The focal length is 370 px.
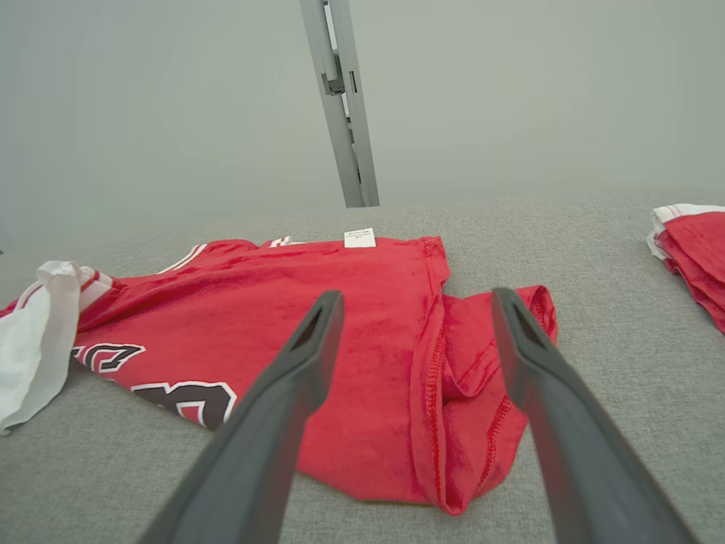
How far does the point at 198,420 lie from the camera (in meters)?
0.221

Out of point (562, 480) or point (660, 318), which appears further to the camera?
point (660, 318)

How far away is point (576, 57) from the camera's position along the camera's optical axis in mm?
588

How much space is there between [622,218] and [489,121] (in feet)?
1.284

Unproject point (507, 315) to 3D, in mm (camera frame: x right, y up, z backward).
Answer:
(36, -11, -91)

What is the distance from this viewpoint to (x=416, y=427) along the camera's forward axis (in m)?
0.179

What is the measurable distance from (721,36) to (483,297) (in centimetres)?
70.2

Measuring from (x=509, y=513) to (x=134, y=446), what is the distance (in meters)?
0.214

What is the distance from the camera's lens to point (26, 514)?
21.5 cm

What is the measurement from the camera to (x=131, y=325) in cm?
29.2

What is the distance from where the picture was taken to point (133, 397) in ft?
0.868

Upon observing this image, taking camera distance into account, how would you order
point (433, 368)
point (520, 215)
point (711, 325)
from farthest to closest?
point (520, 215) > point (711, 325) > point (433, 368)

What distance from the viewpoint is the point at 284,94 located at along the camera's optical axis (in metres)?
0.723

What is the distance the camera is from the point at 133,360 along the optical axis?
259 mm

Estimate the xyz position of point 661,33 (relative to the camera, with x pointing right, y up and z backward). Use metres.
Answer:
(0.491, 0.395, -0.545)

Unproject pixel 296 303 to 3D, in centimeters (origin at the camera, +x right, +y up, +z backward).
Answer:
(-4.4, -2.1, -25.9)

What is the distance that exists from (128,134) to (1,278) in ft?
1.491

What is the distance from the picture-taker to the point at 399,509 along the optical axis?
6.93 inches

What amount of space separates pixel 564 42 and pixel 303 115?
485 mm

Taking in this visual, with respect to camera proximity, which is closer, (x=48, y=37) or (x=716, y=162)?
(x=716, y=162)

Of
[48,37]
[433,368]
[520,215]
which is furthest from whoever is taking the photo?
[48,37]

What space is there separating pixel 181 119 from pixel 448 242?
68.1cm

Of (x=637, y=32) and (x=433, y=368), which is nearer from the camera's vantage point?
(x=433, y=368)
